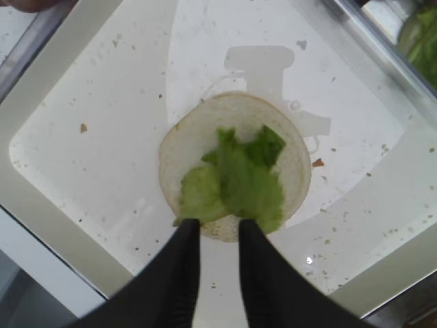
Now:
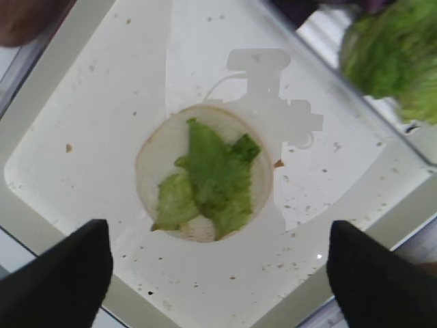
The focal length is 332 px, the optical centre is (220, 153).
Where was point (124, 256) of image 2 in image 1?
[137, 249]
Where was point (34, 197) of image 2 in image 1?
[42, 180]
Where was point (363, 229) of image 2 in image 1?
[403, 240]
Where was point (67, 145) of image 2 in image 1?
[82, 124]
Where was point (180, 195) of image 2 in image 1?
[207, 191]
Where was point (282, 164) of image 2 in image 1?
[321, 163]
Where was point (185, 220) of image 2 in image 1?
[212, 219]
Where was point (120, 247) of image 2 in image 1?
[132, 239]
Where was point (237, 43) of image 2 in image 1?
[285, 22]
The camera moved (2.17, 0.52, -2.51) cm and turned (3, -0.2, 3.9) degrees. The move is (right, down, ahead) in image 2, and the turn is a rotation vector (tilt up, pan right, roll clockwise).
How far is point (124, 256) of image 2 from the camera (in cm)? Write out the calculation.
Same point in image 1: (137, 249)
Lens distortion: small
Without the rotation = (137, 249) rotated by (-3, 0.2, -3.9) degrees = (144, 274)
Disparity in x = 144 − 124 = 20 px
Pixels from centre = 144 − 220 = -76 px
Depth = (focal length × move right − pixels from centre × move ahead) ÷ disparity = (332 × 2.17 − (-76) × (-2.51)) ÷ 20 = (720.44 − 190.76) ÷ 20 = 529.68 ÷ 20 = 26.5 cm
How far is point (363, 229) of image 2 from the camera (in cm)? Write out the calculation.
Same point in image 1: (403, 240)
Lens distortion: small
Without the rotation = (403, 240) rotated by (-3, 0.2, -3.9) degrees = (413, 246)
Disparity in x = 413 − 363 = 50 px
Pixels from centre = 413 − 220 = 193 px
Depth = (focal length × move right − pixels from centre × move ahead) ÷ disparity = (332 × 2.17 − 193 × (-2.51)) ÷ 50 = (720.44 − (-484.43)) ÷ 50 = 1204.87 ÷ 50 = 24.1 cm
